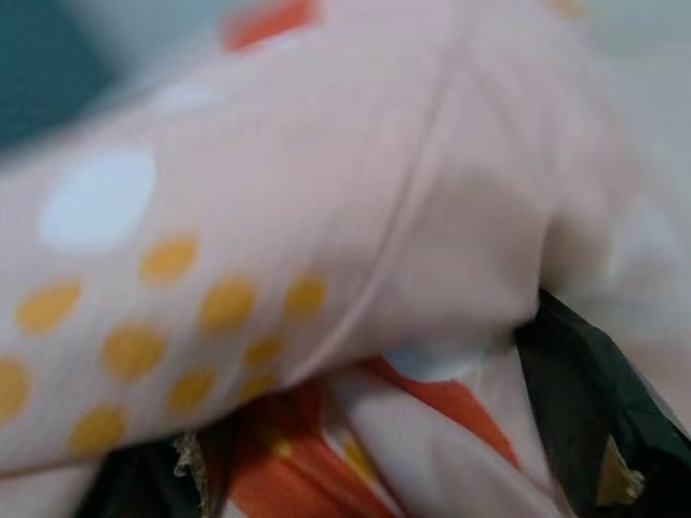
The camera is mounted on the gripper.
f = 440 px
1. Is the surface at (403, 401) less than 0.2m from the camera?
yes
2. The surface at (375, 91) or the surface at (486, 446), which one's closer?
The surface at (375, 91) is closest.
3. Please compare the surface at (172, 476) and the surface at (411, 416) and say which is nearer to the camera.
the surface at (172, 476)
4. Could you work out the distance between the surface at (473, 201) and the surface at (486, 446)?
Around 0.050m.
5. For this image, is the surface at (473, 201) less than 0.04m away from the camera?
no
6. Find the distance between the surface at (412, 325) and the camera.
Close to 0.072m.
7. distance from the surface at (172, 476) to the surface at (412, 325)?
approx 0.044m
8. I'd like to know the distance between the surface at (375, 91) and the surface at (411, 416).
Just about 0.063m.
